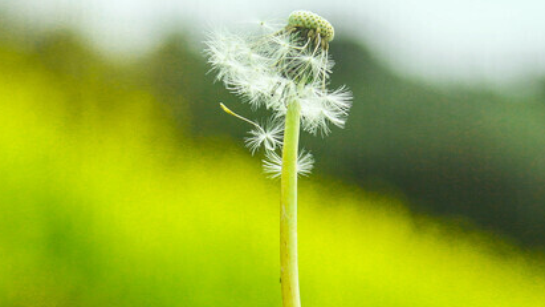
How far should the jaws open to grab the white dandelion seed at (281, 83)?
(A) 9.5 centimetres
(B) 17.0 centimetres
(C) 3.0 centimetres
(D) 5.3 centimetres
(C) 3.0 centimetres
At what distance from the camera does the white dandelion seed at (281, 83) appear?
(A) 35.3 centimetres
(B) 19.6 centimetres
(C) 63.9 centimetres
(B) 19.6 centimetres
